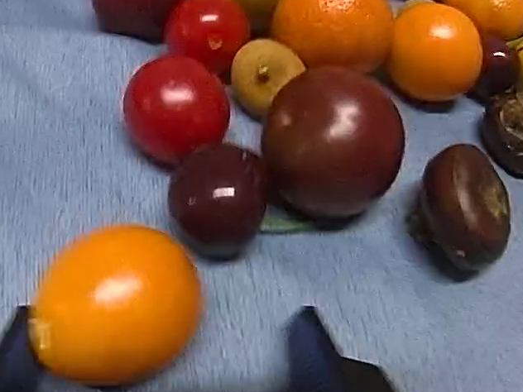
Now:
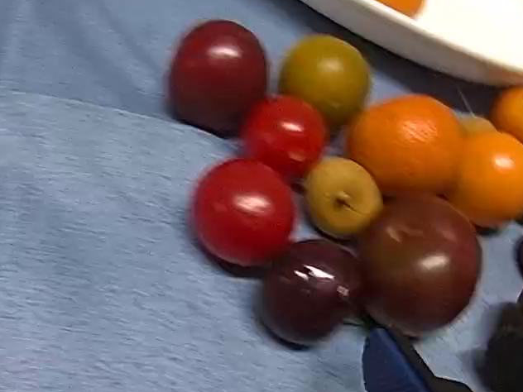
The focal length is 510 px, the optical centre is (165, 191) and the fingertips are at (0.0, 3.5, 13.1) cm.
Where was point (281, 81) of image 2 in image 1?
out of view
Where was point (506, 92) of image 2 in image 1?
out of view
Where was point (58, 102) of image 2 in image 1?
out of view
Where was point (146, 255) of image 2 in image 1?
[72, 153]
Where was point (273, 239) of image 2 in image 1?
[197, 125]
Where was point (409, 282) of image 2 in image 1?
[318, 167]
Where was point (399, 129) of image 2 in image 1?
[315, 2]
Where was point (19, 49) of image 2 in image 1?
out of view
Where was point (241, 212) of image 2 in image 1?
[165, 103]
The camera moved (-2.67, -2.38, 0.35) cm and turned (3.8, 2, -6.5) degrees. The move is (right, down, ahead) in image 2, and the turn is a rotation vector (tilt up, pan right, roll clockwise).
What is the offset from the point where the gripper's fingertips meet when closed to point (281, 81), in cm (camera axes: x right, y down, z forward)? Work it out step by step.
Match in image 1: out of view, so can't triangulate
Estimated depth: about 17.9 cm
Right of the camera: about 4.2 cm
Down from the camera: about -4.0 cm
Offset = (right, down, depth) - fingertips = (4.2, -4.0, 17.9) - (0.0, 3.5, 13.1) = (4.2, -7.5, 4.8) cm
Between the fingers? no
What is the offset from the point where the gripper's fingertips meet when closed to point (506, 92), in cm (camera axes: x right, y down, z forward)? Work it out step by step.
Match in image 1: out of view, so can't triangulate
Estimated depth: about 19.8 cm
Right of the camera: about 16.0 cm
Down from the camera: about -4.7 cm
Offset = (right, down, depth) - fingertips = (16.0, -4.7, 19.8) - (0.0, 3.5, 13.1) = (16.0, -8.2, 6.7) cm
Between the fingers? no
